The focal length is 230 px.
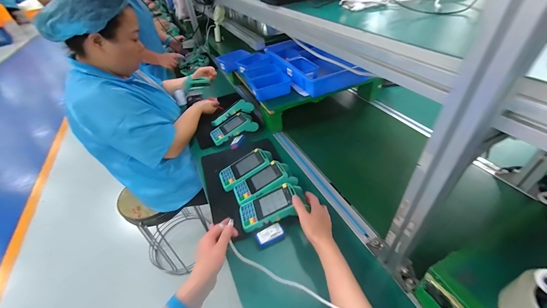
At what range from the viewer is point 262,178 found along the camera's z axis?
2.159 ft

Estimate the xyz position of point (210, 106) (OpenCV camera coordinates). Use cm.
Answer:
(-25.5, -19.2, 95.2)

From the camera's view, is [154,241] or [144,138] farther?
[154,241]

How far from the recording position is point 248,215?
592mm

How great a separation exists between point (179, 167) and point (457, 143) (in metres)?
0.828

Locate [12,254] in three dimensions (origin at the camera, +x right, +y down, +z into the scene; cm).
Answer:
(-136.7, 52.5, 122.8)

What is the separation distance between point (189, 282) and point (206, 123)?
1.937ft

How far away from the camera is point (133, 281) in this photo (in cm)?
152.1

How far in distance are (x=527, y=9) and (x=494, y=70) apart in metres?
0.048

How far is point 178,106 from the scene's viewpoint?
93.4 cm

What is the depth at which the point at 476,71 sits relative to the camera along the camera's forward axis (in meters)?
0.227

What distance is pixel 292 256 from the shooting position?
547 millimetres

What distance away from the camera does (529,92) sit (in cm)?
23.1

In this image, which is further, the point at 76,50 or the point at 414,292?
the point at 76,50

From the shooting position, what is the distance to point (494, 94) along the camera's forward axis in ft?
0.721

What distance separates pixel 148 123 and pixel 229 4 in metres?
0.671

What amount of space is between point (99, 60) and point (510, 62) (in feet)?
3.020

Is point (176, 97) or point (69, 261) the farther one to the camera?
point (69, 261)

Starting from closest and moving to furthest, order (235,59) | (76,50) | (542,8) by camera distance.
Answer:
(542,8), (76,50), (235,59)

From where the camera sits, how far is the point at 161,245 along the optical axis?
4.398ft

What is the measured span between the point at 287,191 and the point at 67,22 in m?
0.687

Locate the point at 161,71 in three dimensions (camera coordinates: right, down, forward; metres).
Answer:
(-0.642, -0.470, 1.343)

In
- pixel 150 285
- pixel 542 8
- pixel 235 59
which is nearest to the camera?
pixel 542 8
